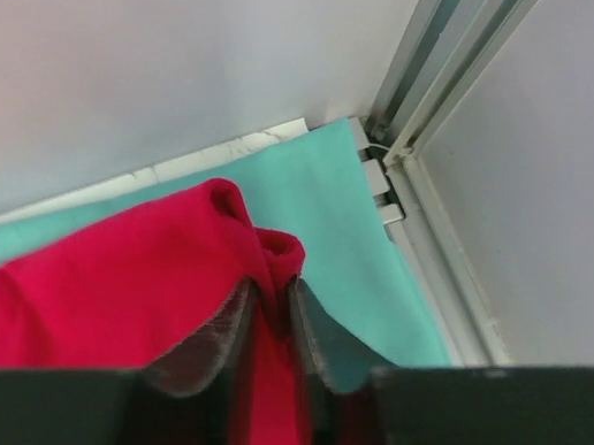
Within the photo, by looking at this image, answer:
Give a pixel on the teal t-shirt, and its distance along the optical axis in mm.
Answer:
[349, 227], 240 mm

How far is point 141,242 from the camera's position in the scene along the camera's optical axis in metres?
0.19

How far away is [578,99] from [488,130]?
0.05 m

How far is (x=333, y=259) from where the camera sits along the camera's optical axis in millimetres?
233

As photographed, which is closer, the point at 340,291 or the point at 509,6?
the point at 509,6

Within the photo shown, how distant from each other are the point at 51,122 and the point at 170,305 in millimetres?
90

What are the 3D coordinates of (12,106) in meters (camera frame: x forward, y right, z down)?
(0.162, -0.106, -0.043)

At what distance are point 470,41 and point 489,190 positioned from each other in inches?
2.90

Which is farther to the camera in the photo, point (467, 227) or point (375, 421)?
point (467, 227)

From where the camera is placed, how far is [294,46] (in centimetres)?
19.4

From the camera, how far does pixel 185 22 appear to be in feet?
0.52

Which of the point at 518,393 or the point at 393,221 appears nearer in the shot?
the point at 518,393

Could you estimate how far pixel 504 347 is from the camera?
25.3 centimetres

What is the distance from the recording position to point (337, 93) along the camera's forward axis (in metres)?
0.25

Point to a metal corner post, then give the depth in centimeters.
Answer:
(452,54), 20.6 centimeters

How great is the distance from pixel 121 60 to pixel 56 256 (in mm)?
100

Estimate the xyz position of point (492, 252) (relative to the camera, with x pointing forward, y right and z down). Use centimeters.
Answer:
(24.4, 10.4, 1.6)

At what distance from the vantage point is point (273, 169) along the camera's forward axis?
24.4 cm

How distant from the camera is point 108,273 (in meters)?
0.20
